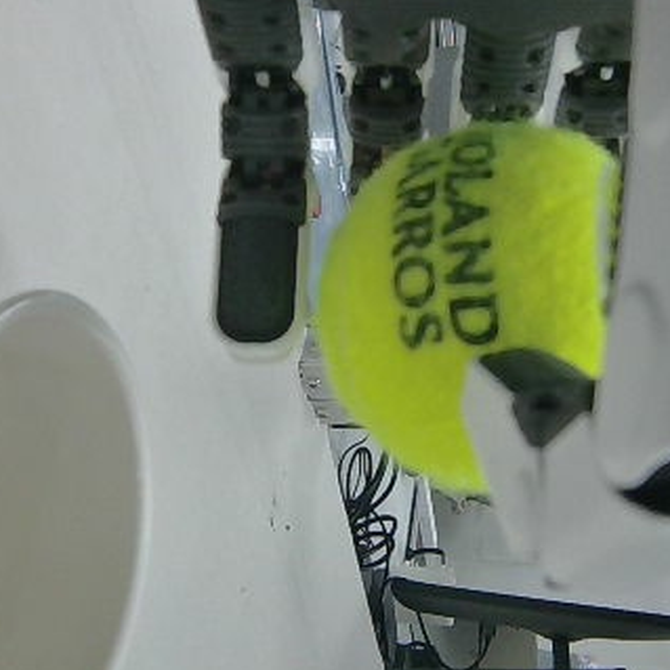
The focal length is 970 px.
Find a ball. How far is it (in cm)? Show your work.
Pixel: (469, 253)
Edges: (442, 486), (483, 125)
Size in the image = sqrt((483 - 442)^2 + (486 - 125)^2) = 363 px
Actual size: about 5.1 cm
Depth = focal length * actual size / size in the image = 970 * 5.1 / 363 = 13.6 cm
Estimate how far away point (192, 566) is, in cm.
49.9
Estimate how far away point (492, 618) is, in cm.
99.6
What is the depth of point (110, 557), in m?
0.239
